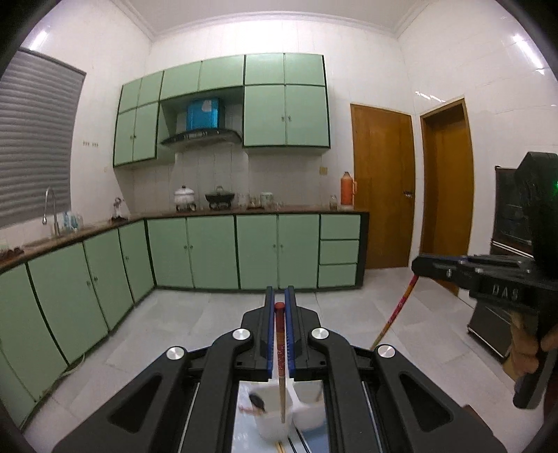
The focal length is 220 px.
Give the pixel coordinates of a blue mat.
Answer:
(319, 443)

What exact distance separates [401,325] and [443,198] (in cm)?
168.4

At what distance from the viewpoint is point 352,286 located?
196.9 cm

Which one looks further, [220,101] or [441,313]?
[220,101]

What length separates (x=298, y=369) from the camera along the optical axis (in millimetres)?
65

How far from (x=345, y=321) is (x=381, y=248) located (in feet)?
4.42

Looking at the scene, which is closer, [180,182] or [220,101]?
[220,101]

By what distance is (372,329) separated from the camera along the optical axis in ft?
4.41

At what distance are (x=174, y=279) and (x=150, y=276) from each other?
27.0 centimetres

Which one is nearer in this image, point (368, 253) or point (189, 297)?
point (189, 297)

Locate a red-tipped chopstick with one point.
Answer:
(280, 343)

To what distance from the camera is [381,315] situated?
150.9 cm

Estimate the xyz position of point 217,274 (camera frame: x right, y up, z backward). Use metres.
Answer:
(-0.582, -0.352, -1.933)

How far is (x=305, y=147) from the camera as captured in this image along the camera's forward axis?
1791 millimetres

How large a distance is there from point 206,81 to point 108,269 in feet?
6.24

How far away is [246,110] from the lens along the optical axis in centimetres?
168.8

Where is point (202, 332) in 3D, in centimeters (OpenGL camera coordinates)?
(-55.3, -68.8, -136.5)

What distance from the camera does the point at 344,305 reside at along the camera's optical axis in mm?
1725

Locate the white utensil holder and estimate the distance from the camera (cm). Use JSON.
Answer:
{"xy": [276, 418], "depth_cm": 25.6}

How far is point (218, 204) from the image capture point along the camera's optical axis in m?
2.06

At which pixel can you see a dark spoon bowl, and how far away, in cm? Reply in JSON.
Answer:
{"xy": [259, 403], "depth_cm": 28.8}
